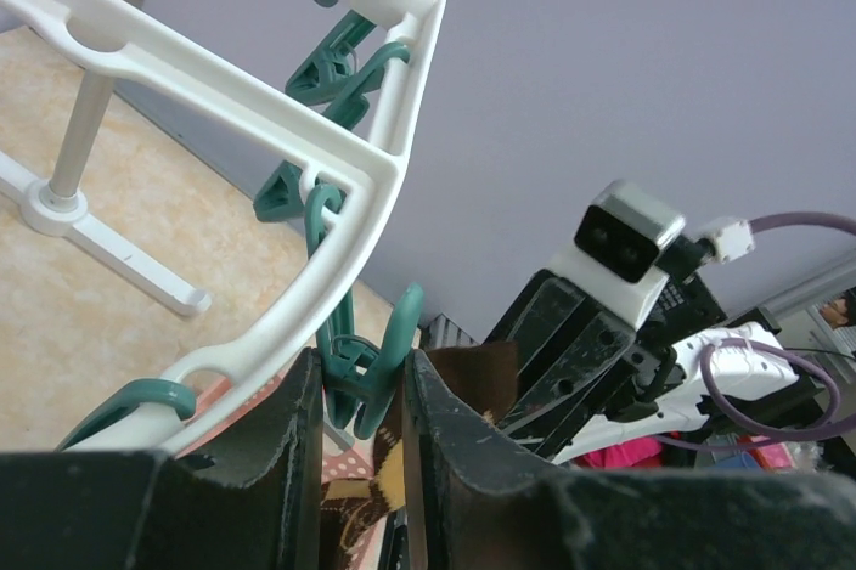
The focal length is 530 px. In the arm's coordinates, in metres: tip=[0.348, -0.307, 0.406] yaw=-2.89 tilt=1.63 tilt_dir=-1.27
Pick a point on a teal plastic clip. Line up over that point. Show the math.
Teal plastic clip: pixel (360, 391)
Going straight down, the gripper lands at: (363, 359)
Error right in the image: about -0.005 m
Error up in the image: about -0.016 m
Image right, in the arm's axes = (cos(yaw), sin(yaw)) = (cos(-2.89), sin(-2.89)) = (-0.969, -0.249)
Image up, in the arm's axes = (-sin(yaw), cos(yaw)) = (0.249, -0.969)
Move = error right * image right + error up * image up = -0.005 * (-0.969, -0.249) + (-0.016) * (0.249, -0.969) = (0.001, 0.017) m
Target = tip + move = (0.348, -0.307) + (0.001, 0.017) = (0.349, -0.290) m
Distance to move = sqrt(0.001^2 + 0.017^2) = 0.017 m
Lined up before moving (within 0.02 m)? 0.017 < 0.02, so yes
